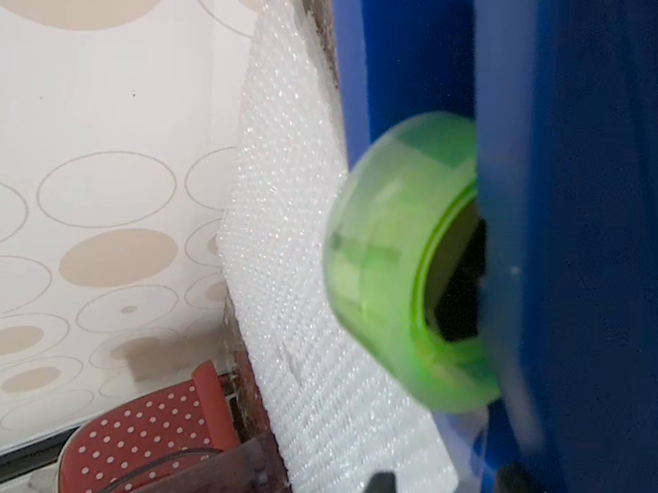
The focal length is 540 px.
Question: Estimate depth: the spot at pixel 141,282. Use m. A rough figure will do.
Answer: 0.67 meters

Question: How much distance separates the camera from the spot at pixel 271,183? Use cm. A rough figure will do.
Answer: 35 centimeters

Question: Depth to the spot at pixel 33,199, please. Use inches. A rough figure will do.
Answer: 20 inches

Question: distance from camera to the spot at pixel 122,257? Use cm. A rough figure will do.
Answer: 62 centimeters

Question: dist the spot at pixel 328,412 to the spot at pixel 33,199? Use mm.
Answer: 313 millimeters

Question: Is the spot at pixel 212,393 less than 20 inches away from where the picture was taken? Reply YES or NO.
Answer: NO

